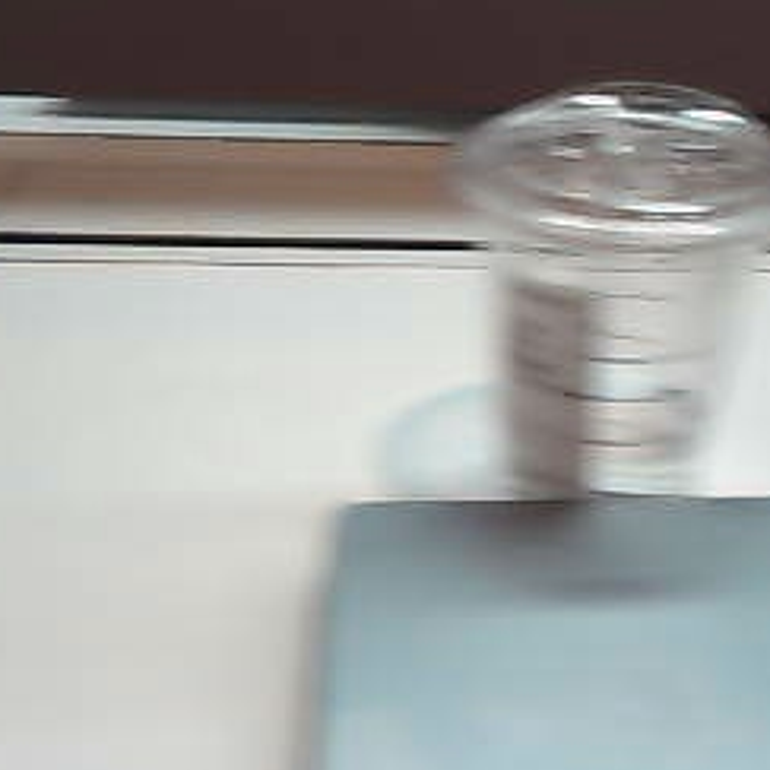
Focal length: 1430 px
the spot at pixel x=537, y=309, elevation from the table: 7.2 cm
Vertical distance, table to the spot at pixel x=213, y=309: 0.0 cm
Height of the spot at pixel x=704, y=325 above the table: 6.9 cm
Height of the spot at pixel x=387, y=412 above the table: 0.0 cm
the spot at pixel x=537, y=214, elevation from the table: 9.9 cm
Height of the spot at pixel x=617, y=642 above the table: 1.7 cm
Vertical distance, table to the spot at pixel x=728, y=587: 1.7 cm
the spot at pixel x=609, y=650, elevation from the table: 1.7 cm
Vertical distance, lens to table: 22.8 cm
